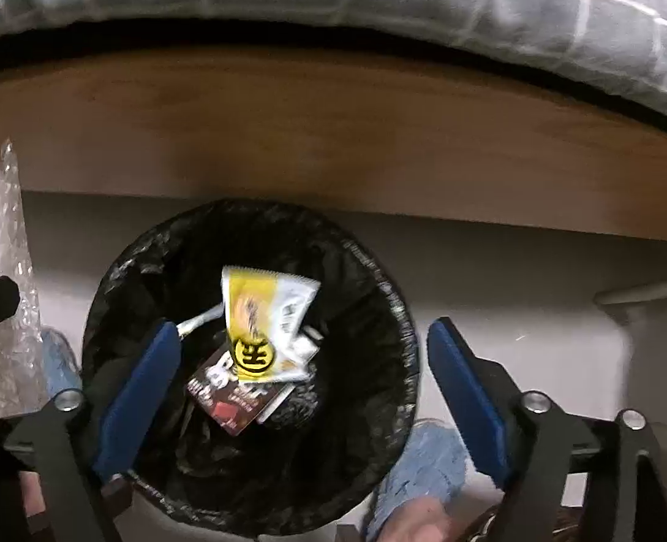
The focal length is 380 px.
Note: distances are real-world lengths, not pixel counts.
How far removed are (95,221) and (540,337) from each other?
30.70 inches

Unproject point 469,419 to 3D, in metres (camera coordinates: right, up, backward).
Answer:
(0.035, -0.039, -0.088)

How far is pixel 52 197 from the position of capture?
0.55m

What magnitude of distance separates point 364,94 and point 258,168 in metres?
0.11

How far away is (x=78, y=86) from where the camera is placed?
0.531 feet

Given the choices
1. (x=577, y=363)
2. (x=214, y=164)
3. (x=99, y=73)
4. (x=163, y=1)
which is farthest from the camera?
(x=577, y=363)

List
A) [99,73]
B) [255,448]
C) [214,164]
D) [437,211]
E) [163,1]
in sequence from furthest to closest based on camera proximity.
[255,448]
[437,211]
[214,164]
[99,73]
[163,1]

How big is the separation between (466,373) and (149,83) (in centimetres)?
20.0

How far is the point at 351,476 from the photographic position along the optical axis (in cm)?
27.3

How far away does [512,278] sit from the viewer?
1.921 feet

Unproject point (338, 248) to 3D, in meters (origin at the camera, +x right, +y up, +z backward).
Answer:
(0.004, 0.019, -0.315)

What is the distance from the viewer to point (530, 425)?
2.74 inches

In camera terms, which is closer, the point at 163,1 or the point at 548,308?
the point at 163,1

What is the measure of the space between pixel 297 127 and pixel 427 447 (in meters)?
0.45

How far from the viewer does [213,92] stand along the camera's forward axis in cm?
17.8

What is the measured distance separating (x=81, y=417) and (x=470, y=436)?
92mm

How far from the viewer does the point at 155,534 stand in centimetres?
44.1

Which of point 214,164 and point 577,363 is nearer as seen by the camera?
point 214,164

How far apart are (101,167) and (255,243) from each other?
154 millimetres

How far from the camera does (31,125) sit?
0.625 feet

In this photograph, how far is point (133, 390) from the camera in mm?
80

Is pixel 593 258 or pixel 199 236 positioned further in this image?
pixel 593 258

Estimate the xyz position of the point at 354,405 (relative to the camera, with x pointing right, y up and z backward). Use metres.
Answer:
(0.022, -0.131, -0.350)
